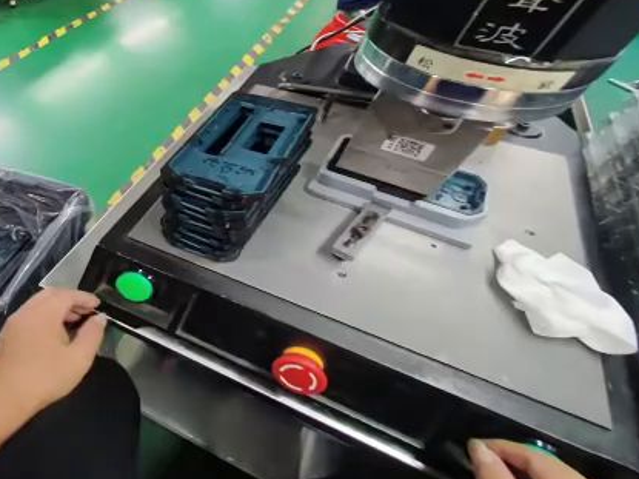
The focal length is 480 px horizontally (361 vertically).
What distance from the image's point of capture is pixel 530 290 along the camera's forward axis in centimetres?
51.8

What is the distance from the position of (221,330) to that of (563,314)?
26.1cm

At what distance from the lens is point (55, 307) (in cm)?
41.2

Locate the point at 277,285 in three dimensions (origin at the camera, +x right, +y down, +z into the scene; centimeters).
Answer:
(-3.7, 5.1, 46.7)

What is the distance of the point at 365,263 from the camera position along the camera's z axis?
0.508 meters

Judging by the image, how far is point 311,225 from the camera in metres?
0.517

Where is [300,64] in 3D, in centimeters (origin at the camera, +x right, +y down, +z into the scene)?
(-0.7, -33.2, 71.0)

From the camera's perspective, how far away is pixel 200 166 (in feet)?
1.114

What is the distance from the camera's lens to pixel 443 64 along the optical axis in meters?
0.327

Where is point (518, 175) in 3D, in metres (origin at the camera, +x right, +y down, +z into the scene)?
(0.213, -0.101, 0.655)

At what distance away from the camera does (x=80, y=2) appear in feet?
6.848

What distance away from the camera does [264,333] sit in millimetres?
471

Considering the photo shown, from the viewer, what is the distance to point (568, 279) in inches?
21.52
